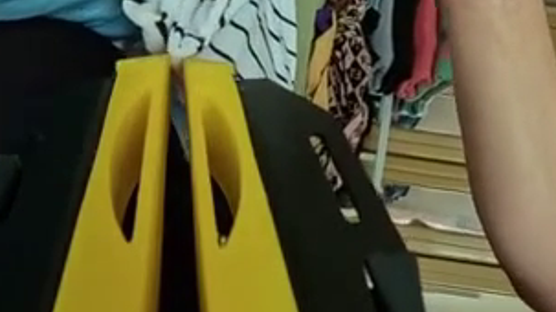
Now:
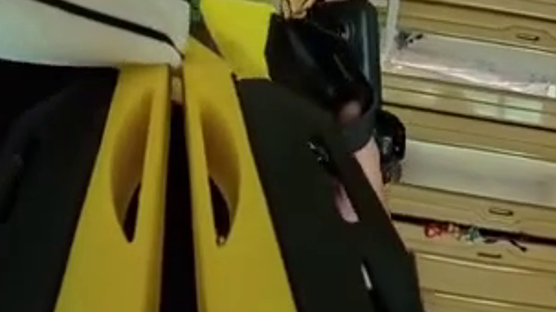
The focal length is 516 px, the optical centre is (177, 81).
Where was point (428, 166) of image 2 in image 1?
hidden
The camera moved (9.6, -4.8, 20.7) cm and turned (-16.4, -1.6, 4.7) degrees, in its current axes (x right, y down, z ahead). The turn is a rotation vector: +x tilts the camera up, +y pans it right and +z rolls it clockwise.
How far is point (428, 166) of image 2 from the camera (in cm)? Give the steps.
Same point in image 1: hidden, so can't triangulate
Depth ≈ 150.5 cm
